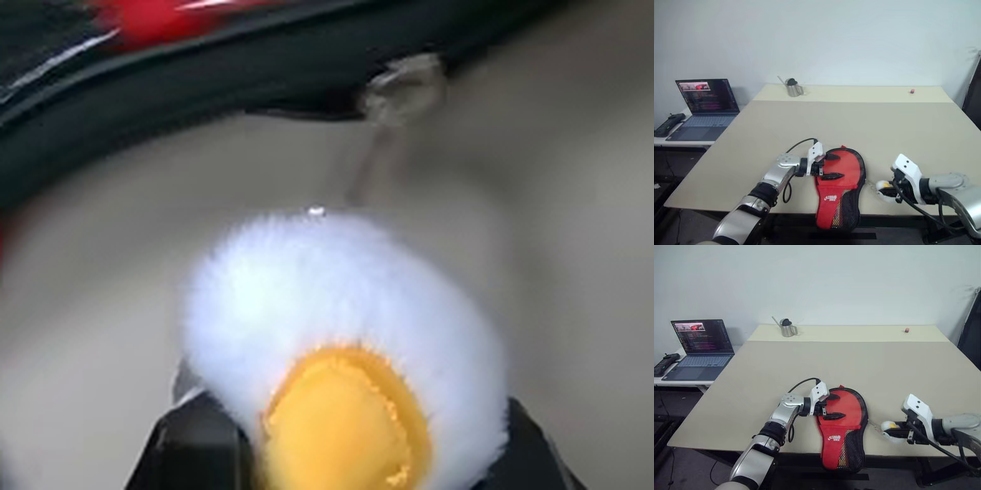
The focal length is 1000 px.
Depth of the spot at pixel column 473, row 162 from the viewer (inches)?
6.4 inches
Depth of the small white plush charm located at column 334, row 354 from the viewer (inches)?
3.0 inches
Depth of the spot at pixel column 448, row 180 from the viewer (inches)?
6.4 inches
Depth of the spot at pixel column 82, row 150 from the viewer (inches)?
6.4 inches
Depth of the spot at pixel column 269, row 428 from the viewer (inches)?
2.9 inches
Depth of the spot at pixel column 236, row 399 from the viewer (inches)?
3.0 inches
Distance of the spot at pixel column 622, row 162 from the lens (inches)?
6.5 inches
